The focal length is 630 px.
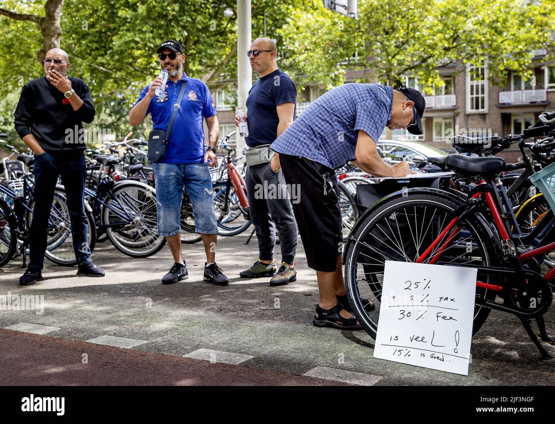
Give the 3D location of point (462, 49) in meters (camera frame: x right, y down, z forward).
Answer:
(8.02, -7.05, 27.47)

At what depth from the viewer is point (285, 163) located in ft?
13.9

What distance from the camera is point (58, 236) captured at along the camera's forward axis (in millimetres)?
7145

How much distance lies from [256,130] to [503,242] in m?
2.94

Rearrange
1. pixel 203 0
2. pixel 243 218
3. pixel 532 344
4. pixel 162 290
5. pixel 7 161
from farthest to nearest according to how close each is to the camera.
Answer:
1. pixel 203 0
2. pixel 7 161
3. pixel 243 218
4. pixel 162 290
5. pixel 532 344

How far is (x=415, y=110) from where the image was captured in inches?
159

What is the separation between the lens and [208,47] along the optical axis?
2386cm

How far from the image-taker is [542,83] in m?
46.7

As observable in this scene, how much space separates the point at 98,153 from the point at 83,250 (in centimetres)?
261

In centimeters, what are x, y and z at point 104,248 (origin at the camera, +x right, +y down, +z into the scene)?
(-230, 48, 844)

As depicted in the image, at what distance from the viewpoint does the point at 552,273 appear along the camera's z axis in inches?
147

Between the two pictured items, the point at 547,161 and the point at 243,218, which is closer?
the point at 547,161

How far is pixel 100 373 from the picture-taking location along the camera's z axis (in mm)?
3479

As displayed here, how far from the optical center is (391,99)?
3994mm

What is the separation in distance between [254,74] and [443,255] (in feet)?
76.8

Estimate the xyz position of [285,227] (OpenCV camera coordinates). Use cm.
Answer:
(8, 14, 596)

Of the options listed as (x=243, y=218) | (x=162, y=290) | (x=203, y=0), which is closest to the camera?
(x=162, y=290)

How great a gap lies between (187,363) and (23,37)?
2813cm

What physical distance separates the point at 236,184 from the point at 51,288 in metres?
3.41

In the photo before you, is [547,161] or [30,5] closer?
[547,161]

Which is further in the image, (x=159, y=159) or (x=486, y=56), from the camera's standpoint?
(x=486, y=56)

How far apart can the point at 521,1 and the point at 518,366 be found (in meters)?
28.1

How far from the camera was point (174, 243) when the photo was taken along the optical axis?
6.08 metres
